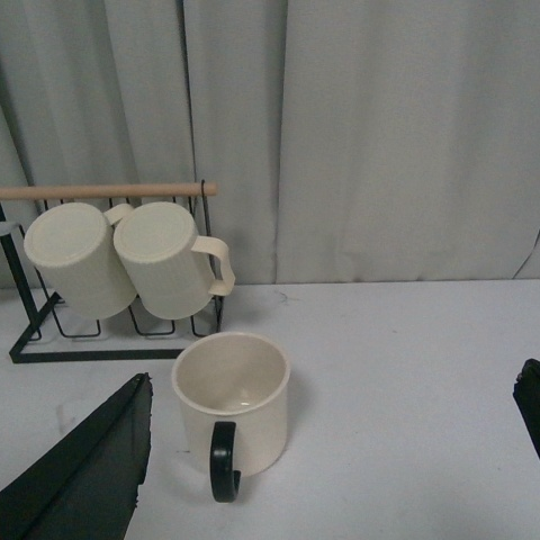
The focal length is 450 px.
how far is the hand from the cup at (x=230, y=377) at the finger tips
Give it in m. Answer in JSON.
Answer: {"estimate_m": 0.335}
